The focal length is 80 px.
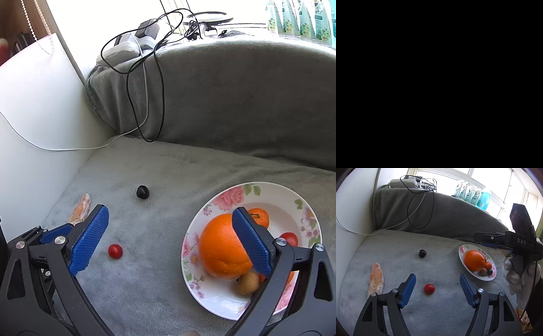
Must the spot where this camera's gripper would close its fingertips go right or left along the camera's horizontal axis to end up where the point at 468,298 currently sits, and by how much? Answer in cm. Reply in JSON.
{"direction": "right", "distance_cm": 3.5}

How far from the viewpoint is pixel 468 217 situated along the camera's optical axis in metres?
0.331

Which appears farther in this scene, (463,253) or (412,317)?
(463,253)

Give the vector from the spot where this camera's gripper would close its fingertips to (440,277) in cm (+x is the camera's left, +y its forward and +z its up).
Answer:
(-0.7, 7.9, -3.0)

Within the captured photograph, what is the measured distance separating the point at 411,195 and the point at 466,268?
323 millimetres

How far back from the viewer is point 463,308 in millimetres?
154

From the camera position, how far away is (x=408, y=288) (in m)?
0.082

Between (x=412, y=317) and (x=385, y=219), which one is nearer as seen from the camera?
(x=412, y=317)

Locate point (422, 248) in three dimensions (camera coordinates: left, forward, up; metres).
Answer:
(0.053, 0.275, 0.020)

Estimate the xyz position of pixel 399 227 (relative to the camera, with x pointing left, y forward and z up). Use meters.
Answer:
(0.174, 0.319, 0.120)

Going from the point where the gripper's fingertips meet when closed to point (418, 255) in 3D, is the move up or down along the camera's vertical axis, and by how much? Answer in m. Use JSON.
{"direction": "up", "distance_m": 0.031}

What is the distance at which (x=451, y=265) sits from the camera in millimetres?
252

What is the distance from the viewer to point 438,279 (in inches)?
8.05

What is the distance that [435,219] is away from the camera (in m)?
0.324

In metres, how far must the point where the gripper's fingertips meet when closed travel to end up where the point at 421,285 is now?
0.075

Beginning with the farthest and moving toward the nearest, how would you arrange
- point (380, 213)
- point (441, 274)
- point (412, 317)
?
point (380, 213) → point (441, 274) → point (412, 317)

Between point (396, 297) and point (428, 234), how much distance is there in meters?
0.337

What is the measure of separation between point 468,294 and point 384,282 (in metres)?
0.180

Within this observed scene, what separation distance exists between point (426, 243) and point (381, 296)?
0.253 metres

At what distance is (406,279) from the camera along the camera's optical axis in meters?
0.179

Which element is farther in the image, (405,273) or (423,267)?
(423,267)

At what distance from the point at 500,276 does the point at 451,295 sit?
27.2 cm

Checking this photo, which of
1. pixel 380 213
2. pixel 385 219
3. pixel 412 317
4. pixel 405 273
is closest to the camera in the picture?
pixel 412 317

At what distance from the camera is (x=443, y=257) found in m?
0.271

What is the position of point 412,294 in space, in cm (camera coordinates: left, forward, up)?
(5.7, 15.4, -9.1)

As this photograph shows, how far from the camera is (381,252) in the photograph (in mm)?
209

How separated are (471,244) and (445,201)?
0.252 metres
